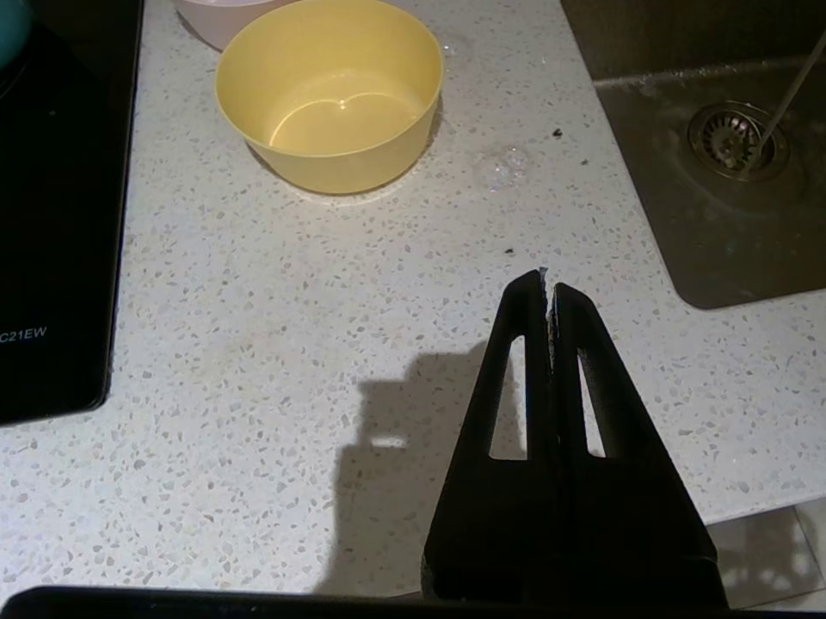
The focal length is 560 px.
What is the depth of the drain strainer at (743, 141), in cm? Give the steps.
Real size ≈ 11.4 cm
Endpoints: (688, 141), (786, 141)
Size in pixels = 786 - 688 = 98 px
Distance = focal length · real size / size in pixels = 560 · 11.4 / 98 = 65.1 cm
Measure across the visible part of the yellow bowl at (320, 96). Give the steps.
Real size ≈ 12.1 cm
Endpoints: (217, 96), (438, 96)
Size in pixels = 438 - 217 = 221 px
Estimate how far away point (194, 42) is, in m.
0.374
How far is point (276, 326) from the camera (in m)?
0.285
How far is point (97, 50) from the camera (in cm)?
36.3
